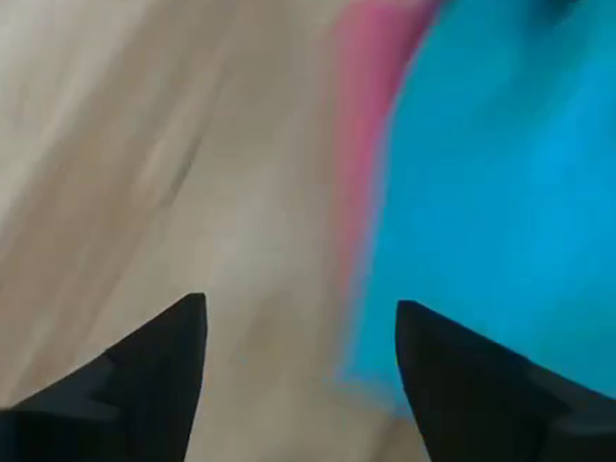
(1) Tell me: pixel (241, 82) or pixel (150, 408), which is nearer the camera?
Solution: pixel (150, 408)
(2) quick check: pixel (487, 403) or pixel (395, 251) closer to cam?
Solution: pixel (487, 403)
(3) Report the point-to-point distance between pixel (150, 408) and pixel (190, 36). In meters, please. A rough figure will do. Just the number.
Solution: 0.16
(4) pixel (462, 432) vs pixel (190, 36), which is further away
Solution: pixel (190, 36)
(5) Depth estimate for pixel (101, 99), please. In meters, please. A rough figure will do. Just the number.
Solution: 0.18
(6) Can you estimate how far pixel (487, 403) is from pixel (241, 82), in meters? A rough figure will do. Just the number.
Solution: 0.15
